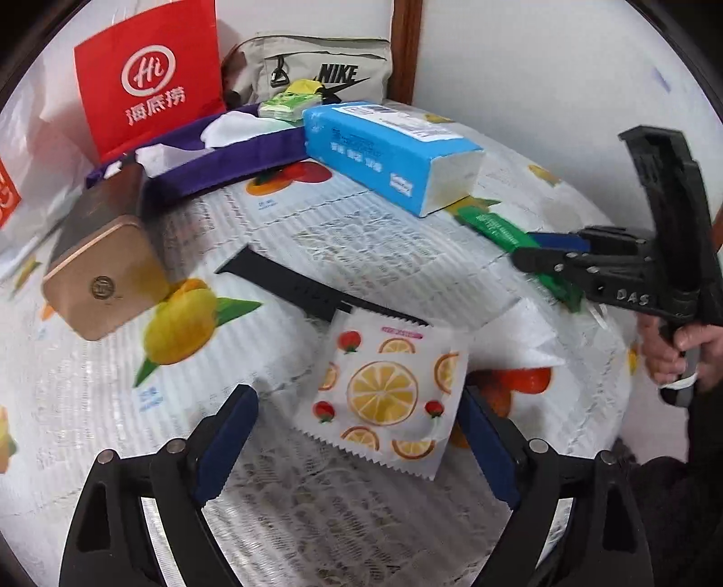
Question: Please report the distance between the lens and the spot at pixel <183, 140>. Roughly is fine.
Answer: Roughly 12 inches.

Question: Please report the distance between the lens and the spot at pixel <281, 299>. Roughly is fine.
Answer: Roughly 6 inches.

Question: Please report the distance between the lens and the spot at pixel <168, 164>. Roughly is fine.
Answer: Roughly 8 inches.

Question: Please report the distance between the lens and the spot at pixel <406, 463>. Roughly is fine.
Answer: Roughly 4 inches.

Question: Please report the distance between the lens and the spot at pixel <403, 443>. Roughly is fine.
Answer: Roughly 4 inches.

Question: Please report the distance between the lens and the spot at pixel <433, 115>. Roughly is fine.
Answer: Roughly 18 inches.

